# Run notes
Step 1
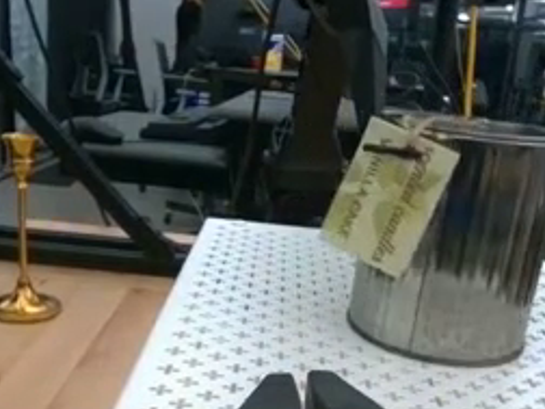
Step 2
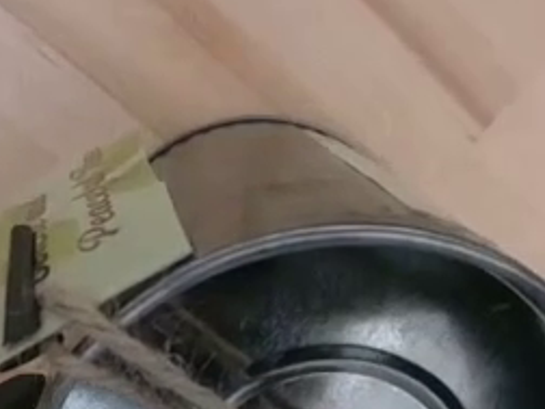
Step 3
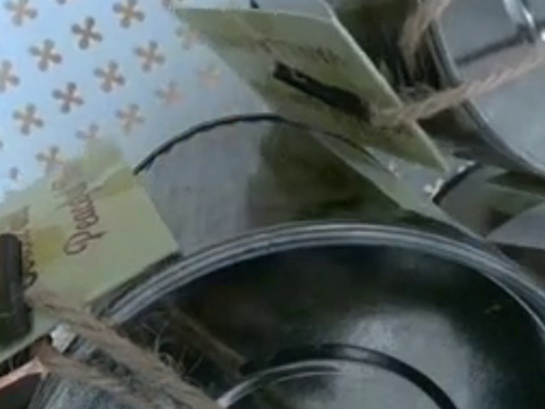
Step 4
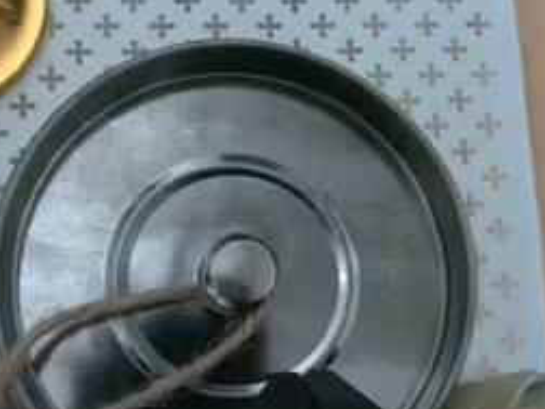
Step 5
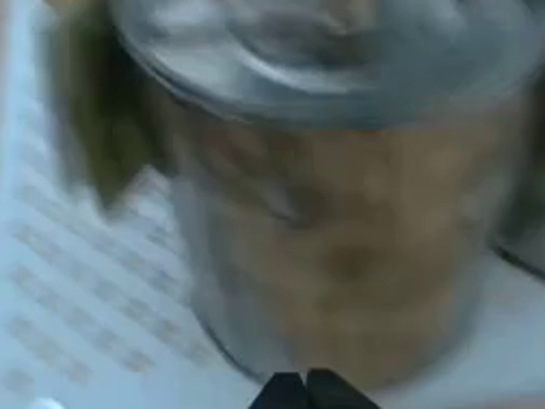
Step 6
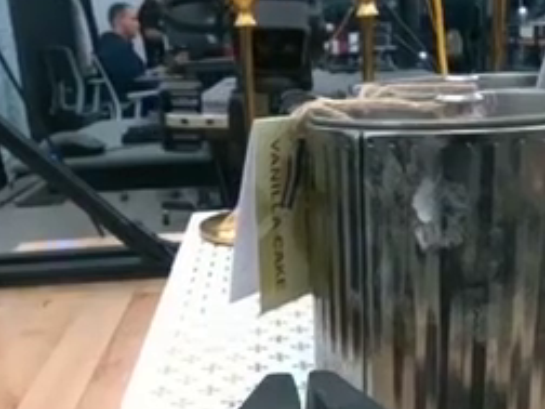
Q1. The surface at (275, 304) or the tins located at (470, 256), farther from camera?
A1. The surface at (275, 304)

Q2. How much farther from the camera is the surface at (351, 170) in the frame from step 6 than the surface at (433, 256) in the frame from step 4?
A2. 0.9 in

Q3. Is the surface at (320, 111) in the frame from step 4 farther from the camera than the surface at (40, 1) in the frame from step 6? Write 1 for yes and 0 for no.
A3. 0

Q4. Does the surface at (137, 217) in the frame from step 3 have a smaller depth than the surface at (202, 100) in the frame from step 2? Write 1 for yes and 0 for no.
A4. 1

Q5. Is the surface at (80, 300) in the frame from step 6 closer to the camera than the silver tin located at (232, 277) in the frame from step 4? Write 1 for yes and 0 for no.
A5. 0

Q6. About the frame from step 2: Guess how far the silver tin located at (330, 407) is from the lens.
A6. About 3.4 in

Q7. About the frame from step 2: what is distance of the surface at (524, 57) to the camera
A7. About 6.8 in

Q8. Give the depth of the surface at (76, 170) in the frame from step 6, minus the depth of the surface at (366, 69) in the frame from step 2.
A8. 38.6 in

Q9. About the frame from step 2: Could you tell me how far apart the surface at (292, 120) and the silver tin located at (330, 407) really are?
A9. About 3.6 in

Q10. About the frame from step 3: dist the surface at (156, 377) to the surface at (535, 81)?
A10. About 2.9 in

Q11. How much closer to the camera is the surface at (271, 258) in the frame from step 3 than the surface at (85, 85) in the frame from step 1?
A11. 205.3 in

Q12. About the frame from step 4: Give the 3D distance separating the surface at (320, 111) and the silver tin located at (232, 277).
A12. About 1.5 in

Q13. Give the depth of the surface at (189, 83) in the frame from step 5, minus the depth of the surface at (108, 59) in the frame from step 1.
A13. -206.6 in

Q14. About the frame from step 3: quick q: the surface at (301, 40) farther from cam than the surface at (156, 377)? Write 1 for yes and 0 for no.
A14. 1

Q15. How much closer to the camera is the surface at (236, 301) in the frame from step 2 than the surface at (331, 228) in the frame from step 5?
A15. 1.3 in

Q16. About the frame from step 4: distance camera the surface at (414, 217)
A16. About 5.3 in

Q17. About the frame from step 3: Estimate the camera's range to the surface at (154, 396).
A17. About 3.2 in

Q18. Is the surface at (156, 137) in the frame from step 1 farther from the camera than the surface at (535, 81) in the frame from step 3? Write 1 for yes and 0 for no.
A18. 1

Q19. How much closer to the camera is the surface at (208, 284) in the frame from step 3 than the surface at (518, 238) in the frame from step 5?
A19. 3.8 in

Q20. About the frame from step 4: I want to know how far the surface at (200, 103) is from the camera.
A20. About 5.4 in

